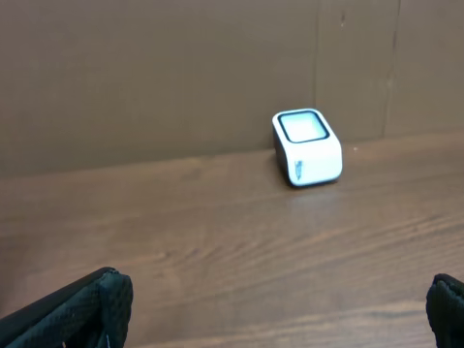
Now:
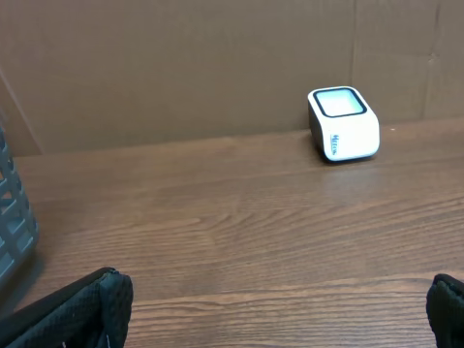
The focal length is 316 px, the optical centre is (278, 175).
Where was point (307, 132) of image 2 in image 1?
[272, 152]
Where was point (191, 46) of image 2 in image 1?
[152, 67]
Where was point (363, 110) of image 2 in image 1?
[326, 135]
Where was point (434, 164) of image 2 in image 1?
[393, 187]
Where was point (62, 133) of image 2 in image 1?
[12, 156]
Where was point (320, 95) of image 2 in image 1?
[284, 118]
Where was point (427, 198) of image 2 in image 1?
[386, 224]
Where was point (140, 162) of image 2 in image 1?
[101, 188]
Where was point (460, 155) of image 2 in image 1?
[417, 177]
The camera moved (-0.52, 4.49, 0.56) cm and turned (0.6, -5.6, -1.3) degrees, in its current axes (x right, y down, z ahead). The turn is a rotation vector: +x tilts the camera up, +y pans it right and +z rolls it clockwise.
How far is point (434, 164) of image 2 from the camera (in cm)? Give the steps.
Same point in image 1: (393, 187)
Lens distortion: small
Corrected for the turn = (393, 187) rotated by (-0.6, 5.6, 1.3) degrees = (429, 194)
Disparity in y = 194 - 164 = 30 px
Pixels from centre = 194 - 175 = 19 px
Depth = (focal length × move down - pixels from centre × move ahead) / disparity = (316 × 4.49 - 19 × 0.56) / 30 = (1418.84 - 10.64) / 30 = 1408.2 / 30 = 46.9 cm
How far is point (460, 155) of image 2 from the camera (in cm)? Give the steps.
Same point in image 1: (417, 177)
Lens distortion: small
Corrected for the turn = (417, 177) rotated by (-0.6, 5.6, 1.3) degrees = (456, 184)
Disparity in y = 184 - 155 = 29 px
Pixels from centre = 184 - 175 = 9 px
Depth = (focal length × move down - pixels from centre × move ahead) / disparity = (316 × 4.49 - 9 × 0.56) / 29 = (1418.84 - 5.04) / 29 = 1413.8 / 29 = 48.8 cm
